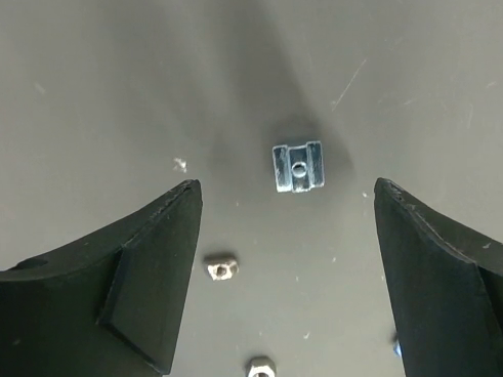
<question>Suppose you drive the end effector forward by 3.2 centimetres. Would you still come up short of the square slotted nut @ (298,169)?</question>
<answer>No.</answer>
